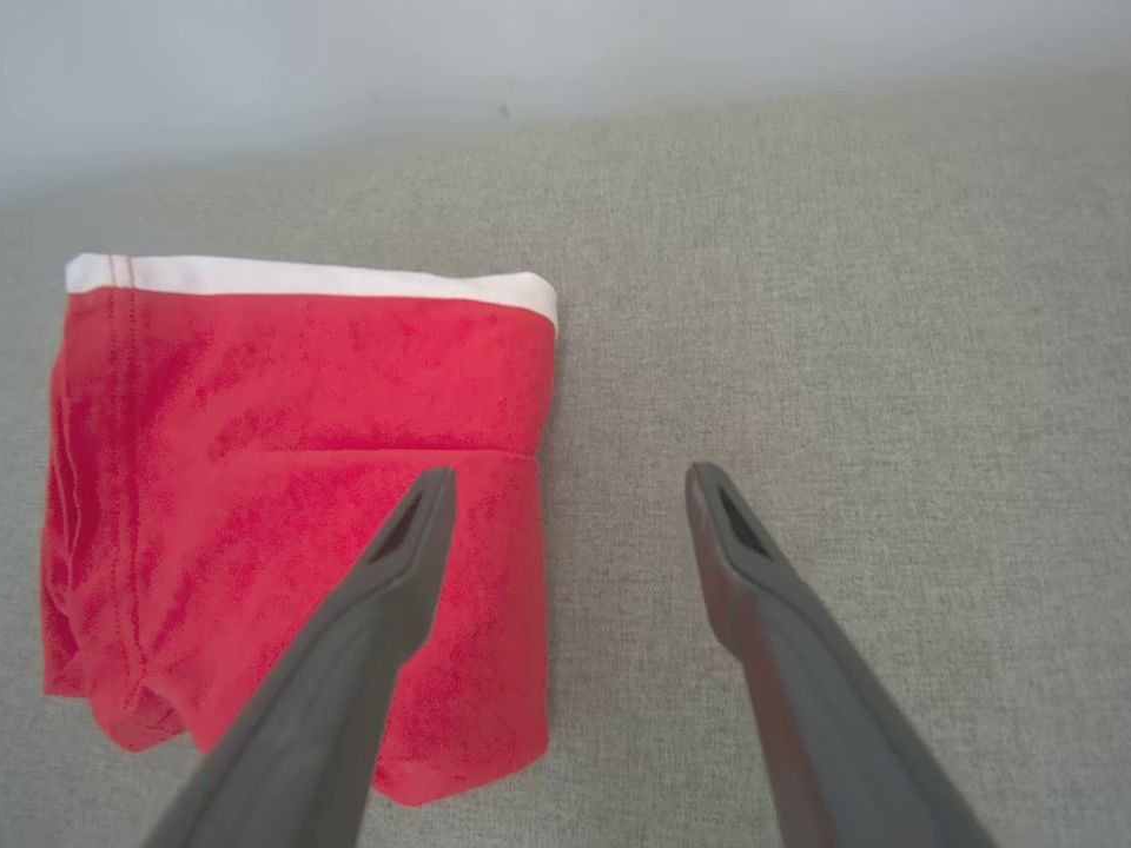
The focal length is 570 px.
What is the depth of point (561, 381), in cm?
21.5
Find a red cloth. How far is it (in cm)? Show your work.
Position in the image: (258, 404)
Endpoints: (46, 518), (541, 543)
Size in the image = sqrt((541 - 46)^2 + (543 - 518)^2) = 496 px
Real size ≈ 15.5 cm
Depth = focal length * real size / size in the image = 570 * 15.5 / 496 = 17.8 cm
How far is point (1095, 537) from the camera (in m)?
0.169
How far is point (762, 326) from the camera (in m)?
0.210
